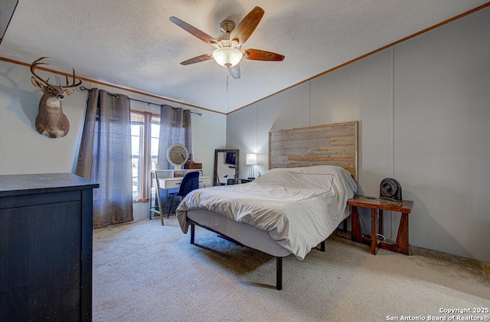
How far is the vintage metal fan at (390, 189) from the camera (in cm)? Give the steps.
Opposite edges: (391, 177), (391, 200)
Physical span ≈ 30.8 cm
Span in pixels = 200 - 177 = 23 px
Focal length ≈ 200 px
Distance from the camera = focal length * physical span / span in pixels = 200 * 30.8 / 23 = 267.8 cm
